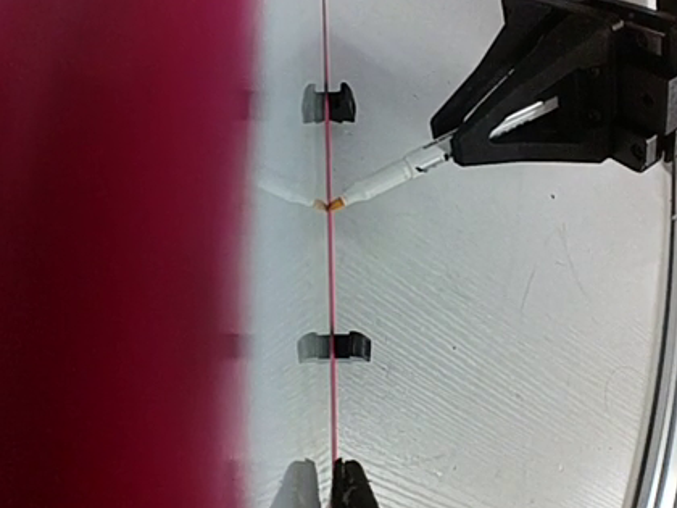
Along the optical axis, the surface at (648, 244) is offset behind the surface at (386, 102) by 3.6 inches.
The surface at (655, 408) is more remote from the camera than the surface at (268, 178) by 3.2 inches.
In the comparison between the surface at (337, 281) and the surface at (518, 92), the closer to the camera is the surface at (518, 92).
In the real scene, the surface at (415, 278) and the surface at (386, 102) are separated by 5.2 inches, point to point.
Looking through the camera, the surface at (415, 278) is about 13.6 inches away.
